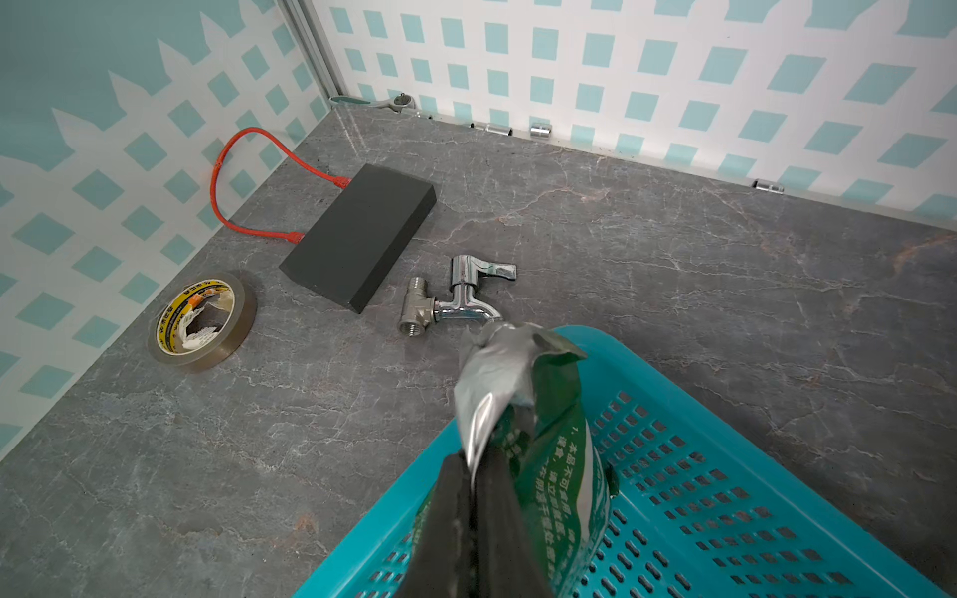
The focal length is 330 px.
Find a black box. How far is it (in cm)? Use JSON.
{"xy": [362, 232], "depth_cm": 36.3}
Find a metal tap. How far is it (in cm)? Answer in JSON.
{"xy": [465, 310], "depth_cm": 31.4}
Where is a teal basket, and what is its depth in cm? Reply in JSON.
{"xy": [726, 467], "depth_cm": 16.1}
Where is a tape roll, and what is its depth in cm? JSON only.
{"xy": [203, 320], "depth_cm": 35.1}
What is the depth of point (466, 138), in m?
0.45
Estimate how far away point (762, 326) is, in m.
0.29
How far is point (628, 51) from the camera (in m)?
0.35
